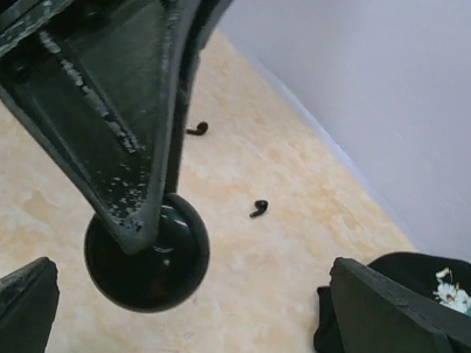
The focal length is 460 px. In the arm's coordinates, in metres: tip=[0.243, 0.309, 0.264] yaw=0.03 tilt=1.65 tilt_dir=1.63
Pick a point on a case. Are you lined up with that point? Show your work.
Case: pixel (150, 256)
Where the gripper would land, going straight down: (164, 315)
Offset right in the picture ≈ -0.012 m
Offset up in the picture ≈ 0.014 m
Picture right, in the arm's axes = (cos(yaw), sin(yaw)) = (cos(0.03), sin(0.03)) = (1.000, 0.030)
Picture up, in the arm's axes = (-sin(yaw), cos(yaw)) = (-0.030, 1.000)
Move = offset right * picture right + offset up * picture up = -0.012 * (1.000, 0.030) + 0.014 * (-0.030, 1.000) = (-0.012, 0.014) m
Goal = tip + move = (0.243, 0.309) + (-0.012, 0.014) = (0.231, 0.323) m
Distance to move = sqrt((-0.012)^2 + 0.014^2) = 0.018 m
Lined up (within 0.02 m)? 0.018 < 0.02, so yes
